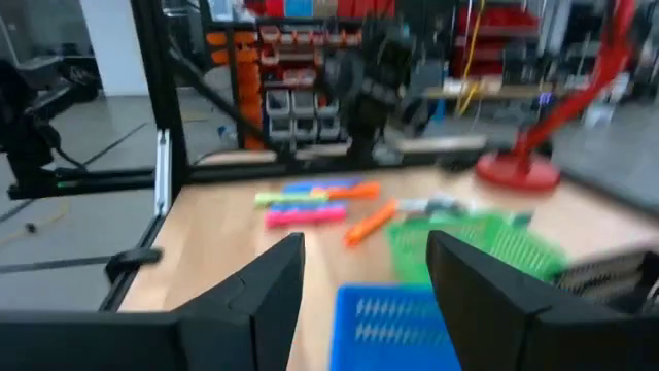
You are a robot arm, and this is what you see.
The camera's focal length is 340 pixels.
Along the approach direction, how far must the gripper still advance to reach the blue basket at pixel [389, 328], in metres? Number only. 0.135
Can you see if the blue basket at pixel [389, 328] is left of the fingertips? No
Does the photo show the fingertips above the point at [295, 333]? Yes
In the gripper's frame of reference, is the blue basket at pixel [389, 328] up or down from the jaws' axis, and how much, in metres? down by 0.163
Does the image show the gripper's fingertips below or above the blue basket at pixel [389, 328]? Above
